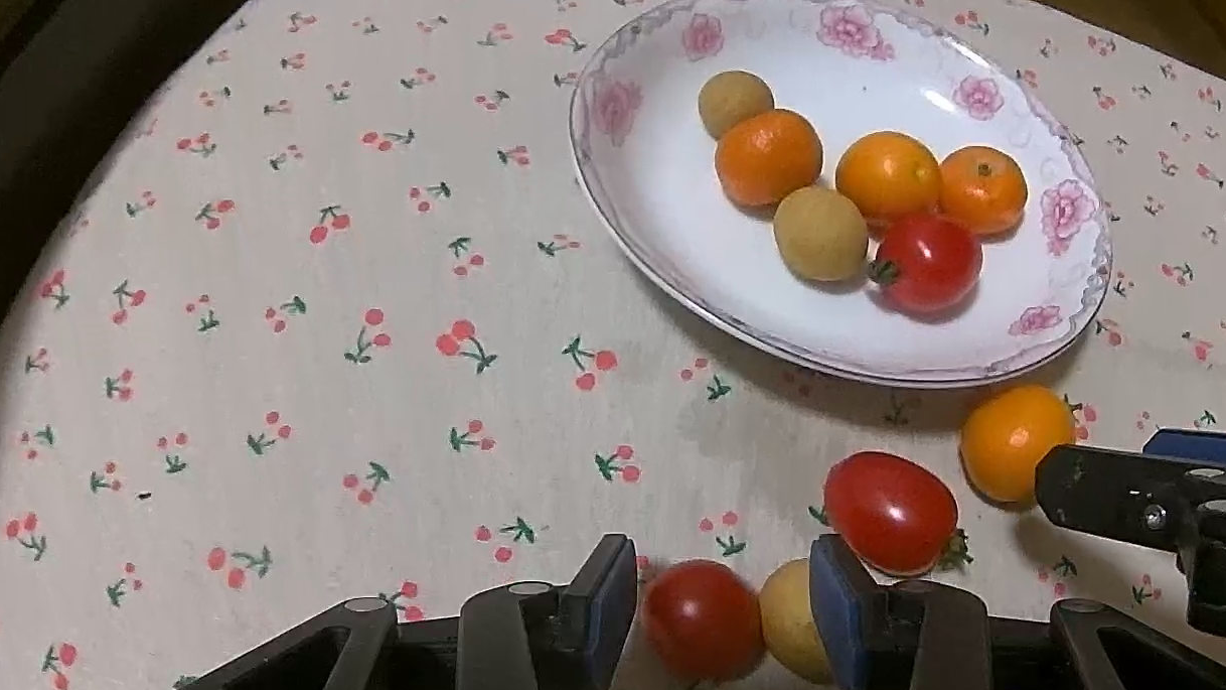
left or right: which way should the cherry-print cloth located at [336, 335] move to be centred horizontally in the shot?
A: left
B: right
B
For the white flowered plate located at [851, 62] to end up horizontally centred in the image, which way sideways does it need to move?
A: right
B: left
B
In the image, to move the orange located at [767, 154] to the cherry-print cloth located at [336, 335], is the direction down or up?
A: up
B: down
B
